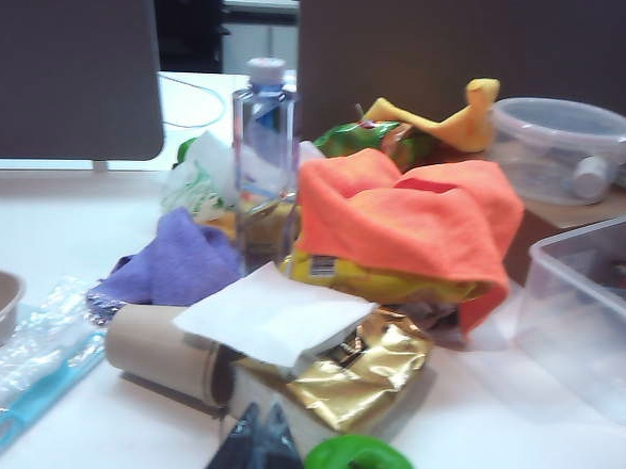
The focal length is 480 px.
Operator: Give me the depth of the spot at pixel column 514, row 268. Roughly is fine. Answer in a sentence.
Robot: The distance from the camera to the spot at pixel column 514, row 268 comes out to 559 mm.
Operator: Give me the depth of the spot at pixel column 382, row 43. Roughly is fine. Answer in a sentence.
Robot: The distance from the camera to the spot at pixel column 382, row 43 comes out to 678 mm.
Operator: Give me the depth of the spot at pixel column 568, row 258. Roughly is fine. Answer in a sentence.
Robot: The distance from the camera to the spot at pixel column 568, row 258 comes out to 487 mm.
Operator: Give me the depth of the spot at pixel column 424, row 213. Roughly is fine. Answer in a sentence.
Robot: The distance from the camera to the spot at pixel column 424, row 213 comes out to 415 mm.
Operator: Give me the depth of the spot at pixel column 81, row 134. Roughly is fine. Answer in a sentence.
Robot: The distance from the camera to the spot at pixel column 81, row 134 comes out to 729 mm.
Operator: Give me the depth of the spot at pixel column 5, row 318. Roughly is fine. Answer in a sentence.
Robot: The distance from the camera to the spot at pixel column 5, row 318 comes out to 393 mm.
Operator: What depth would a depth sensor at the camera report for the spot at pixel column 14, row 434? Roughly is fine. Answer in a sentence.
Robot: Along the camera's viewing axis, the spot at pixel column 14, row 434 is 350 mm out.
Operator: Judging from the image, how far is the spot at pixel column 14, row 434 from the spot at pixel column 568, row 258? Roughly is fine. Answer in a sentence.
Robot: Taking depth into account, the spot at pixel column 14, row 434 and the spot at pixel column 568, row 258 are 505 mm apart.
